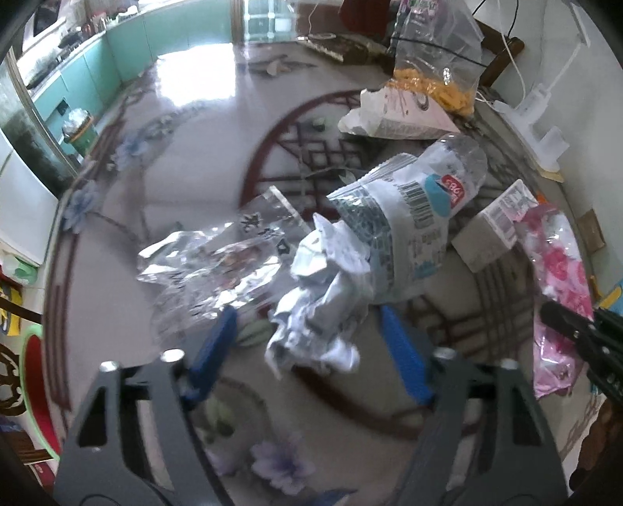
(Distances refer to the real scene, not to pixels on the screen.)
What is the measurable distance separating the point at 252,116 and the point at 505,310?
1.079 feet

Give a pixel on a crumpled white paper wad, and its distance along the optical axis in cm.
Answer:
[323, 288], 11.1 cm

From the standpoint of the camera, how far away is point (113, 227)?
0.163 m

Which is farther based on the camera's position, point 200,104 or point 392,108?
point 200,104

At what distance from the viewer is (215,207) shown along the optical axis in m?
0.180

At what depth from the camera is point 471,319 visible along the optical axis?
0.162 m

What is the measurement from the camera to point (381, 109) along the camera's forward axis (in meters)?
0.177

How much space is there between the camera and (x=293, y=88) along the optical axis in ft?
0.862

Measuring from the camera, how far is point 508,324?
16.1 cm

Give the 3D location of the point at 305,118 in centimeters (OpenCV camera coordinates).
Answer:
(-0.5, -13.6, 23.6)

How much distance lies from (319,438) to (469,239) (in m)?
0.188

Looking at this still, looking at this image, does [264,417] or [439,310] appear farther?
[439,310]

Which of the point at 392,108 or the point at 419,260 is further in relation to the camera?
the point at 392,108

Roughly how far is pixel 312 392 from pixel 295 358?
50 mm

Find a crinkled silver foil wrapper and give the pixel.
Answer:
[218, 257]

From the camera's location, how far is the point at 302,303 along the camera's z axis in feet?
0.361

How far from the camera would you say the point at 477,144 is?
16.2 cm

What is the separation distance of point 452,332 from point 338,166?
0.573 feet

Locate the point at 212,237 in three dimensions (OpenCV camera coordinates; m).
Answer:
(-0.072, -0.005, 0.166)
